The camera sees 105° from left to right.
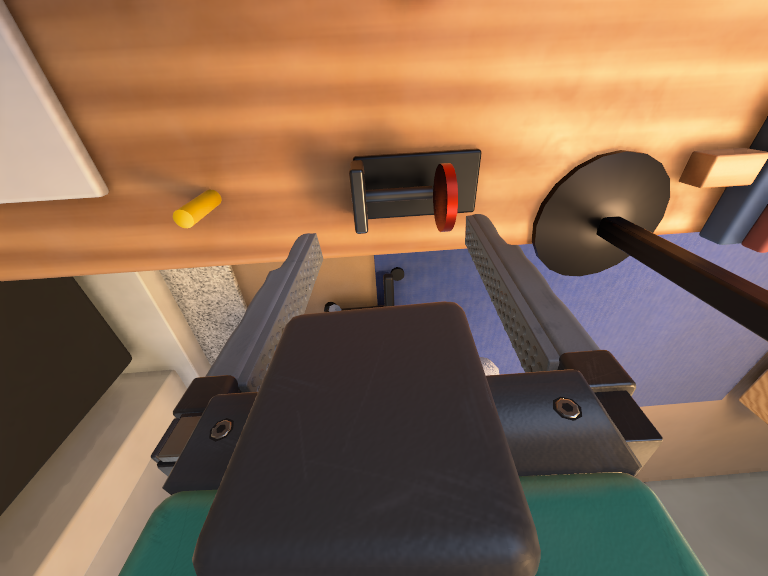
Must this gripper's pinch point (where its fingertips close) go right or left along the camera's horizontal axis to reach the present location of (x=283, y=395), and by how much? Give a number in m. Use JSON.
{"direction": "left", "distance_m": 0.017}

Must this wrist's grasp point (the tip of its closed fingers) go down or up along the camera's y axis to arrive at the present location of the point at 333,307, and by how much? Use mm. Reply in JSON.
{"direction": "down", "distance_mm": 31}

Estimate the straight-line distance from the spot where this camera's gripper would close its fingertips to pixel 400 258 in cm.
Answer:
100.7

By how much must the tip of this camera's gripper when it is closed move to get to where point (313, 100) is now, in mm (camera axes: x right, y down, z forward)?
(-64, -131, 86)

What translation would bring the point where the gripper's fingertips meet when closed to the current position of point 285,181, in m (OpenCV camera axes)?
(-0.099, -0.075, 0.121)

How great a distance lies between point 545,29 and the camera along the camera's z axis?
0.236m

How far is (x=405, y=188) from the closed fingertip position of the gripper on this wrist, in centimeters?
11.9

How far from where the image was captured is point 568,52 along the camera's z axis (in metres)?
0.245

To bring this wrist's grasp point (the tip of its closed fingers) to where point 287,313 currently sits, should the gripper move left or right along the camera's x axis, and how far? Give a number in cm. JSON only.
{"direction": "left", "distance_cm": 4.1}

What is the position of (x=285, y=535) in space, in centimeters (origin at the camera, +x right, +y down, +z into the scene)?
(-0.9, 2.2, 2.7)

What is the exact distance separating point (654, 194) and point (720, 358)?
210.9 centimetres

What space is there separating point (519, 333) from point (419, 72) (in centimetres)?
24.5

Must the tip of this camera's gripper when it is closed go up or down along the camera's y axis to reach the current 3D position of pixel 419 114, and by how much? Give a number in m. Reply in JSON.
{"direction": "up", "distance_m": 0.125}

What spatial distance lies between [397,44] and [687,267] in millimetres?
282

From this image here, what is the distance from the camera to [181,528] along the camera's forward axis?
4.6 cm

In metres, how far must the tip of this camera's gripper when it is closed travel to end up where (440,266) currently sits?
1.058

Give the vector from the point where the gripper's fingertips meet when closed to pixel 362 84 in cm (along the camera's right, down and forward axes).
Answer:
(-2.2, -14.2, 8.2)

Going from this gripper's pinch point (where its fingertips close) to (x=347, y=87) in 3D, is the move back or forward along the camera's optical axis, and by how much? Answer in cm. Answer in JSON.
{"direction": "forward", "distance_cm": 8.3}

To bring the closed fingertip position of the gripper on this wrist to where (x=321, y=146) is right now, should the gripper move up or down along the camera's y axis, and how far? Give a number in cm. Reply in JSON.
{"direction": "up", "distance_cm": 10.2}

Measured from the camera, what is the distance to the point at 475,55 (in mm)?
242
